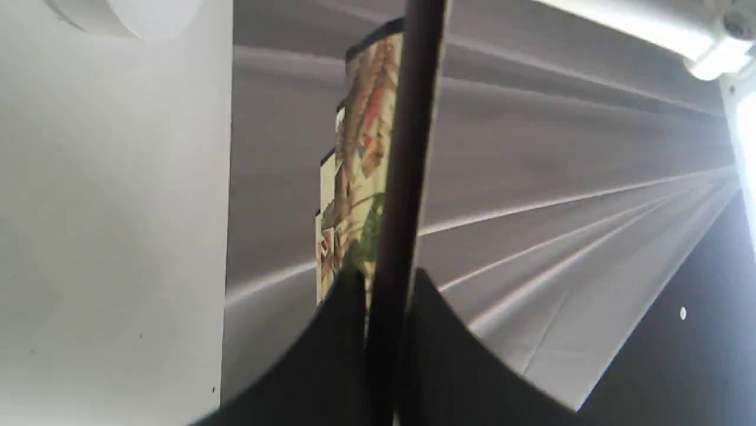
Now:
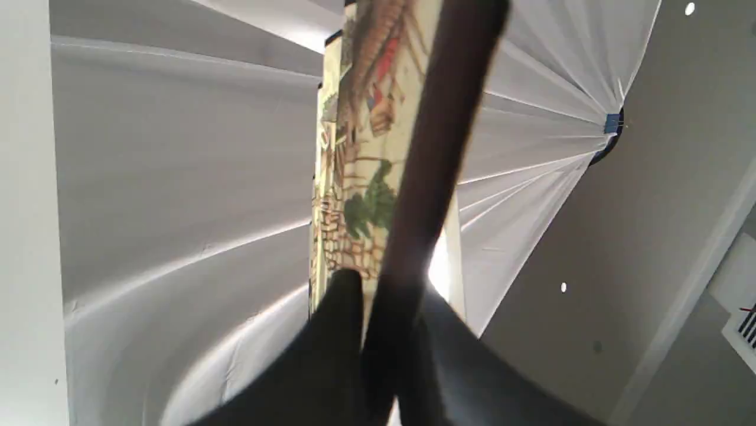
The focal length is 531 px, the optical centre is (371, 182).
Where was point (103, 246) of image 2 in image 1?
[228, 248]
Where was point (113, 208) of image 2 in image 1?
[239, 211]
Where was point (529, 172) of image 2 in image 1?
[678, 182]
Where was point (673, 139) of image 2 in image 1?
out of view
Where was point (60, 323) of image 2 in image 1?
[220, 328]
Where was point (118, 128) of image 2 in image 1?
[248, 133]
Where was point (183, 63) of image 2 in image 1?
[313, 67]
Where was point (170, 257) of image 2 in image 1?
[290, 261]
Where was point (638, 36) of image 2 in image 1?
out of view
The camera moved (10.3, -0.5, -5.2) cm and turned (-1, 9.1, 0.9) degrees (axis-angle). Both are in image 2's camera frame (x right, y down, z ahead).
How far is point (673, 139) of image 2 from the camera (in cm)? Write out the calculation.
Match in image 1: out of view, so can't triangulate
Depth ≈ 300.4 cm
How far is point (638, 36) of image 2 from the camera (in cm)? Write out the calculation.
Match in image 1: out of view, so can't triangulate
Depth ≈ 136.6 cm
